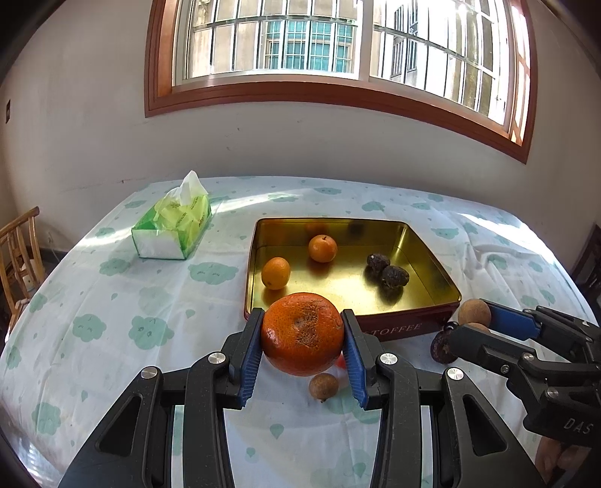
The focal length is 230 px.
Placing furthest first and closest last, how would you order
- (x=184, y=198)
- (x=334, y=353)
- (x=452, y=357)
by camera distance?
1. (x=184, y=198)
2. (x=452, y=357)
3. (x=334, y=353)

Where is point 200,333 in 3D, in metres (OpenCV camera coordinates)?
(-0.108, 0.084, 0.219)

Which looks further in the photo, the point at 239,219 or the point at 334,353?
the point at 239,219

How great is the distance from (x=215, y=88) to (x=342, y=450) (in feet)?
2.792

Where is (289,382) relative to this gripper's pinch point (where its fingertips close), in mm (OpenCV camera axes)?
(-11, 82, 57)

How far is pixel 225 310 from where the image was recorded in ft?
0.815

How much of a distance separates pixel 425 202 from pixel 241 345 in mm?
620

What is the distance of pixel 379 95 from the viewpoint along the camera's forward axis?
54.9 cm

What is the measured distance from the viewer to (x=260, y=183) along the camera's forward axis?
0.570 metres

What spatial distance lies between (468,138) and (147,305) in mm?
989

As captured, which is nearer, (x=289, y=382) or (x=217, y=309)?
(x=289, y=382)

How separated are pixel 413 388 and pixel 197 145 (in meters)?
0.834

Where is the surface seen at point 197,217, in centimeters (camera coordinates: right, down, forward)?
(-16.8, -6.0, 34.4)

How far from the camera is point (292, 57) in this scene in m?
0.647

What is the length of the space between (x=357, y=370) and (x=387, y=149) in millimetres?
740

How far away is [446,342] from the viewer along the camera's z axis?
0.640ft

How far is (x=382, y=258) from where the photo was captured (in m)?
0.308

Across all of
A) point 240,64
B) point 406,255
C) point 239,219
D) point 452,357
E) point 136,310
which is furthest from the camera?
point 240,64

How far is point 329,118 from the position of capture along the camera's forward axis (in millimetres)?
615

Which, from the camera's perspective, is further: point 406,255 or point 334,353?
point 406,255

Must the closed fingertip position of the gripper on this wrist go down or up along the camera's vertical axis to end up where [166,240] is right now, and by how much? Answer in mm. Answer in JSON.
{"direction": "up", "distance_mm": 55}

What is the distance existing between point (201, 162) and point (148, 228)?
0.517 meters

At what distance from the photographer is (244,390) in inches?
2.76

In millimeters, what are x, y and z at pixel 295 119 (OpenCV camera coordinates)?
(-21, -413, 623)

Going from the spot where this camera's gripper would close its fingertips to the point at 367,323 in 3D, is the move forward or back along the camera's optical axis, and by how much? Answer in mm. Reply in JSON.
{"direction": "forward", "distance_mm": 71}

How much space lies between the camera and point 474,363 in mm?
87

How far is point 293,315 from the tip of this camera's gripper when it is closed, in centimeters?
3.2
